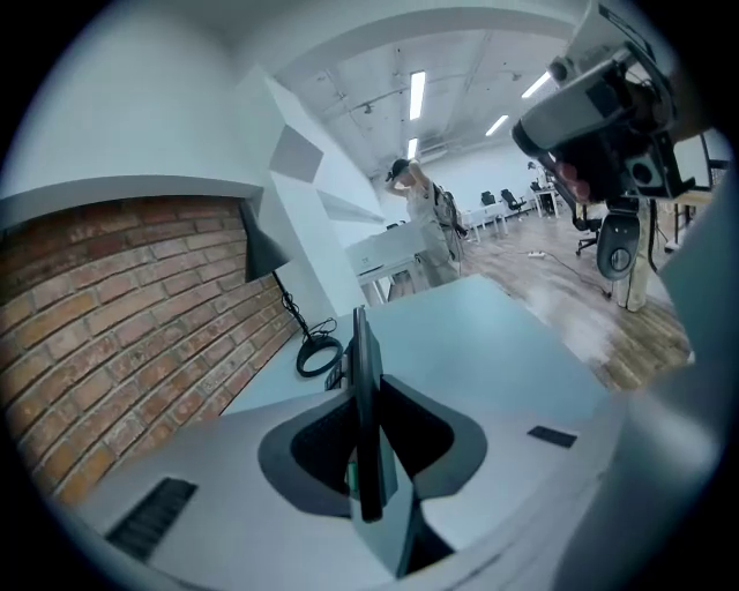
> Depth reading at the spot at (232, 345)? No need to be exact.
approximately 0.45 m
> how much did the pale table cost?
can't tell from the photo
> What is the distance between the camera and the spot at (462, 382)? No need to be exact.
approximately 0.23 m
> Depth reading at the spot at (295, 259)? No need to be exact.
approximately 0.70 m
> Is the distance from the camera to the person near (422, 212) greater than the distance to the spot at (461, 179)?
no
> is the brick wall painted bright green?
no, it's reddish brown
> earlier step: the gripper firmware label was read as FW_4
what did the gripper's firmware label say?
the firmware label was read as FW_4.
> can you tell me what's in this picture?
a fisheye view of a bright office with a pale table, a brick wall on the left, a person with their arms raised near the head, and a hand holding a gripper-like device on the right.
